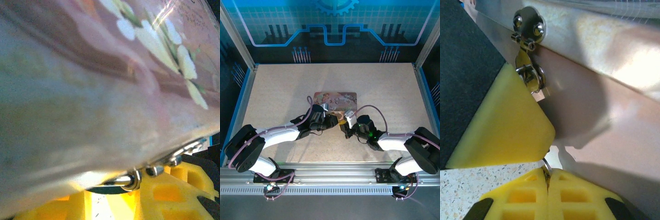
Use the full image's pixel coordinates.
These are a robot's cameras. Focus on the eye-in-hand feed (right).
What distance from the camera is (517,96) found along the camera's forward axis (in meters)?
0.060

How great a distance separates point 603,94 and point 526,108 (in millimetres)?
27

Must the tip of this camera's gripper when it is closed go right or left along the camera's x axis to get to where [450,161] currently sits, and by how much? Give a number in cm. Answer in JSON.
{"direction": "left", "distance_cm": 2.7}

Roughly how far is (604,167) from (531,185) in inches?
1.21

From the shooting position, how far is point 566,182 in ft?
0.248

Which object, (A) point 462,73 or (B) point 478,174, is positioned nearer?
(A) point 462,73

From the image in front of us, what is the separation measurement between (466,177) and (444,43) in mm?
177

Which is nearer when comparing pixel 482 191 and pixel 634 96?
pixel 634 96

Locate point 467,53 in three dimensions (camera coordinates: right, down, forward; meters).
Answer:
(-0.023, -0.016, 0.049)

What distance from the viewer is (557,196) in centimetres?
6.5

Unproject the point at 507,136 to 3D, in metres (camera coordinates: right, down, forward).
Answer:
(-0.015, 0.009, 0.060)

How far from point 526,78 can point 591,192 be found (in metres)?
0.056

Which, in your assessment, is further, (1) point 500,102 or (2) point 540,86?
(2) point 540,86

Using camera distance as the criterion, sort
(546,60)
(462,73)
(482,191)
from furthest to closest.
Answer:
(482,191), (546,60), (462,73)

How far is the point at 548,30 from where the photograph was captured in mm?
64

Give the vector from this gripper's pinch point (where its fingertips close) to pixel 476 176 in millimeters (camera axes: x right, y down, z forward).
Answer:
(-77, 35, 92)

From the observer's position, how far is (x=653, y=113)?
0.051 metres

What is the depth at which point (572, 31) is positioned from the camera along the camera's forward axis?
0.062 m

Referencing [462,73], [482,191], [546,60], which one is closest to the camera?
[462,73]

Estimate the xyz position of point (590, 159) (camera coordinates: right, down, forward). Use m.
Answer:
(0.017, 0.021, 0.077)

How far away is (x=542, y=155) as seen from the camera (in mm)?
81

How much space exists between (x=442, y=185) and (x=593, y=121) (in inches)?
7.46

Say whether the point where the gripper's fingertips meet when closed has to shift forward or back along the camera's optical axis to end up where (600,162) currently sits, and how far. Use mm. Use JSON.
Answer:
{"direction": "back", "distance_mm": 20}

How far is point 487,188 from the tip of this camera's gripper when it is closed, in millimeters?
111

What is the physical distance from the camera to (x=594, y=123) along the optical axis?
0.228 ft

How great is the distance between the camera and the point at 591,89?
0.066 meters

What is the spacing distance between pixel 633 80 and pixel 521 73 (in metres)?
0.050
